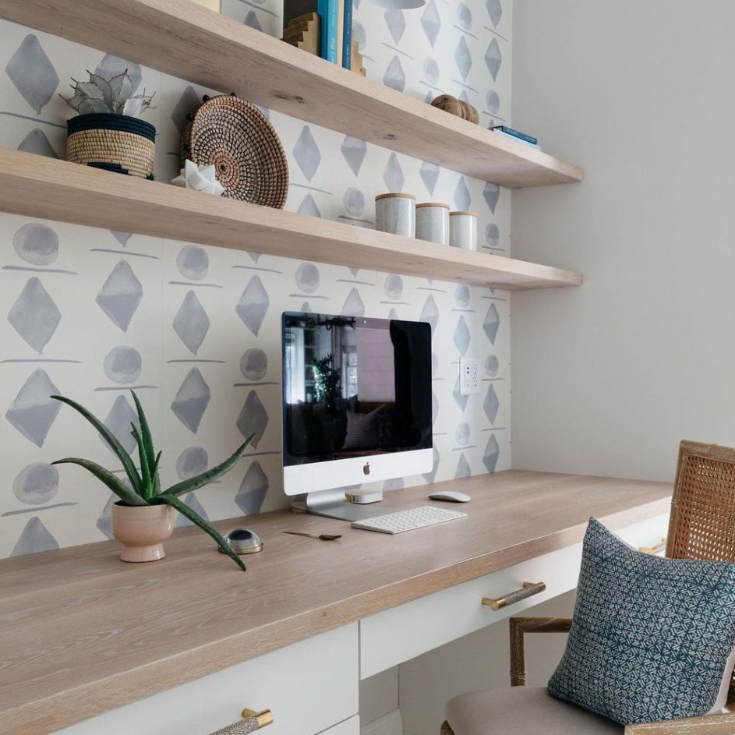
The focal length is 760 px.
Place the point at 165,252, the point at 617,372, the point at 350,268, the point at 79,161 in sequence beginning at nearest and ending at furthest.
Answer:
1. the point at 79,161
2. the point at 165,252
3. the point at 350,268
4. the point at 617,372

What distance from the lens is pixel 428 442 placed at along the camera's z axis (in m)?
2.03

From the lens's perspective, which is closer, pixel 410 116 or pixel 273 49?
pixel 273 49

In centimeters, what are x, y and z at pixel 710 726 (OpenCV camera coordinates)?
(51, 53, 113)

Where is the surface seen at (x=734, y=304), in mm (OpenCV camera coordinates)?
(1083, -186, 2267)

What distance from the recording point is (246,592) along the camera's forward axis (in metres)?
1.15

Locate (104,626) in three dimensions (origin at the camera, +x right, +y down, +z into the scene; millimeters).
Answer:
(-344, 339, 994)

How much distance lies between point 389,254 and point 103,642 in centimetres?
120

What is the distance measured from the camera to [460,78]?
8.34 feet

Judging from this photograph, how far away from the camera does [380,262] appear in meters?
2.03

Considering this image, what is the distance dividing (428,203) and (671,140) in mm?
881

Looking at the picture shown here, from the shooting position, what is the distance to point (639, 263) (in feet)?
8.06

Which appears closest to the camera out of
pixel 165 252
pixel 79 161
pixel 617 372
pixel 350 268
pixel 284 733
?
pixel 284 733

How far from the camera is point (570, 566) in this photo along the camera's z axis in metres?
1.69

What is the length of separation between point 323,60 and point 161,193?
0.53 m

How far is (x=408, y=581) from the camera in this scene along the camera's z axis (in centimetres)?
123

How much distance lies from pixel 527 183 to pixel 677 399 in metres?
0.88

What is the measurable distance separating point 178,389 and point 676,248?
1599 millimetres

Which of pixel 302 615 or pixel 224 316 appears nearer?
pixel 302 615

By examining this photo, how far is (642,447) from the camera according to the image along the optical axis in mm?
2440

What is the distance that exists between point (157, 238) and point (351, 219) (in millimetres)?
643

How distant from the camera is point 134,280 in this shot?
1583 mm

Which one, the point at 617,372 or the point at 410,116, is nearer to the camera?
the point at 410,116
